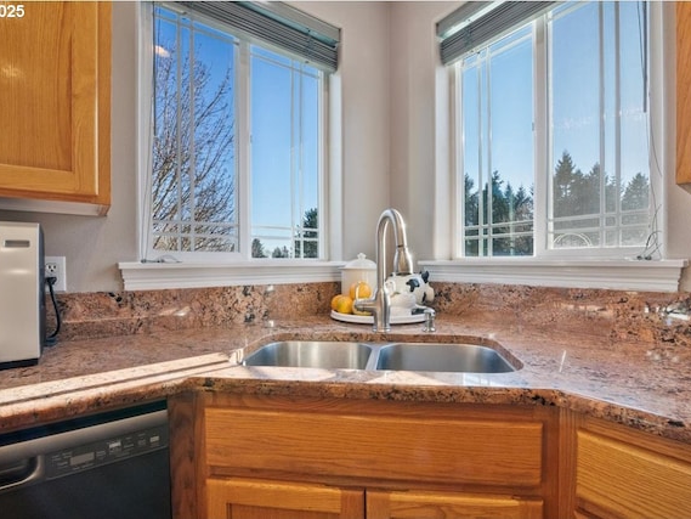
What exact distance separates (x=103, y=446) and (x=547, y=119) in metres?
1.78

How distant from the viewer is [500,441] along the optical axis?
0.75 metres

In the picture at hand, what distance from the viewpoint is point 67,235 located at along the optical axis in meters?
1.22

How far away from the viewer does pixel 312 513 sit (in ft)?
2.69

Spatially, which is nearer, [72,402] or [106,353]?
[72,402]

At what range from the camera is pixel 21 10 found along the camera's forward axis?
90 centimetres

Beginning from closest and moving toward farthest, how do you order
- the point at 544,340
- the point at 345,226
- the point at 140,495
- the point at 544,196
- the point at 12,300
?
the point at 140,495
the point at 12,300
the point at 544,340
the point at 544,196
the point at 345,226

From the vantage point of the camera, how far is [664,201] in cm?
109

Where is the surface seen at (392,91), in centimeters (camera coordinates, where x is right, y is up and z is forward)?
(27, 93, 202)

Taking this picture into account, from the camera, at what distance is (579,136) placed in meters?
1.38

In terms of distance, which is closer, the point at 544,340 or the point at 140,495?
the point at 140,495

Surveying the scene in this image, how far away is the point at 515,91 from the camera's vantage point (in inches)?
63.4

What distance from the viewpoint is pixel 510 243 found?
5.30 feet

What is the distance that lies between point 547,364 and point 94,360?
1.16 m

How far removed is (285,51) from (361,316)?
1.28 m

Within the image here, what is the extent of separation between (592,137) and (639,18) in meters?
0.39

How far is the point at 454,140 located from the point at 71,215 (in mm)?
1642

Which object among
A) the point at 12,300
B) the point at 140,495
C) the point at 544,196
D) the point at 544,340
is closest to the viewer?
the point at 140,495

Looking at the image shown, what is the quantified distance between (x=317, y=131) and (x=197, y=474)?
63.3 inches

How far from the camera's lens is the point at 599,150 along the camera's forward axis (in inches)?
52.1

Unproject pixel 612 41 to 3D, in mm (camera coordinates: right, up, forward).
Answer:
(961, 780, 1280)

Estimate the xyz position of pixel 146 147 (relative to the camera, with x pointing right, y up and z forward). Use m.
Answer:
(-0.74, 0.42, 1.40)

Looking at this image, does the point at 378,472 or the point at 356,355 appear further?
the point at 356,355
